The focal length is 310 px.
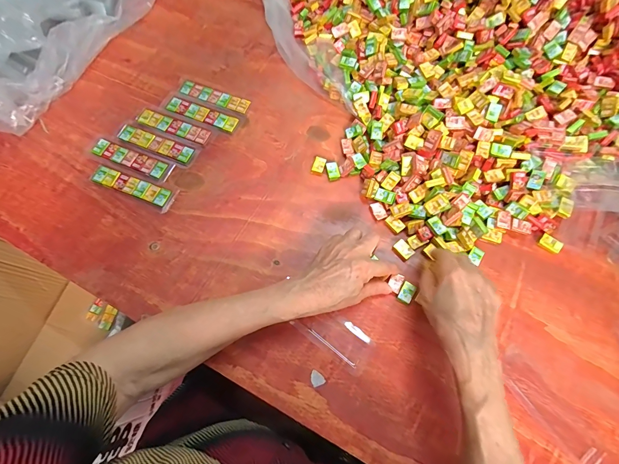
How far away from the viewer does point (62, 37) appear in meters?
0.505

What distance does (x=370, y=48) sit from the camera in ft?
1.635

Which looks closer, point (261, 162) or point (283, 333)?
point (283, 333)

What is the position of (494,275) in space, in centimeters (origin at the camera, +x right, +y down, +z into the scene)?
(24.3, 5.7, 40.7)

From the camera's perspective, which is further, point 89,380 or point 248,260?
point 248,260

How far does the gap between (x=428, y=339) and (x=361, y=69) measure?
1.350 ft

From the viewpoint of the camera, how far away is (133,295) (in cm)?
40.1

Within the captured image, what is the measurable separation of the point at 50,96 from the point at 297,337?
21.71 inches

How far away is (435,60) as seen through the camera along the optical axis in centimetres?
50.2

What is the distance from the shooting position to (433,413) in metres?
0.348

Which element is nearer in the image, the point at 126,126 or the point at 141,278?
the point at 141,278

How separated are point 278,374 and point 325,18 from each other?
570 mm

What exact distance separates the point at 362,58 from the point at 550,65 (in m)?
0.286

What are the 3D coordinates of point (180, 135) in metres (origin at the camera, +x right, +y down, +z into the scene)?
(-0.201, -0.151, 0.482)

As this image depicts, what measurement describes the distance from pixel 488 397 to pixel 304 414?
19.3 cm

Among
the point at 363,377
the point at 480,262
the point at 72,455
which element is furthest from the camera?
the point at 480,262

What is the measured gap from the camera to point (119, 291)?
1.314 ft

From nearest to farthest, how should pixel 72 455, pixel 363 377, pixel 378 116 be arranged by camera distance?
1. pixel 72 455
2. pixel 363 377
3. pixel 378 116

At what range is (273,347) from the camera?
0.376 m

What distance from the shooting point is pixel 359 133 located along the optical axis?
18.38 inches

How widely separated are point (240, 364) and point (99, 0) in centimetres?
66.3

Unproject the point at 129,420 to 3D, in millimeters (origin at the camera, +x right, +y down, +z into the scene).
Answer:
(-314, 329, 538)

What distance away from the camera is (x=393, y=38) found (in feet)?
1.660
